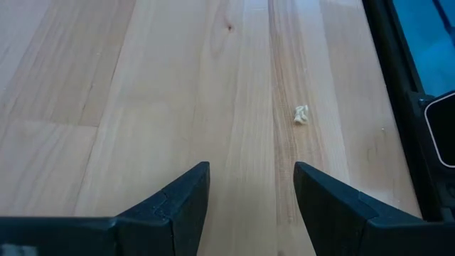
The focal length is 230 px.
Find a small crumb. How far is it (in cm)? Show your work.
Position in the image: (302, 113)
Endpoints: (300, 105), (300, 124)
Size in the image = 124 - 105 = 19 px
Real size ≈ 1.3 cm
Depth = focal length · real size / size in the image = 230 · 1.3 / 19 = 15.7 cm
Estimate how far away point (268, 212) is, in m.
0.118
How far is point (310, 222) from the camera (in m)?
0.088
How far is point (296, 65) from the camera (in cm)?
16.3
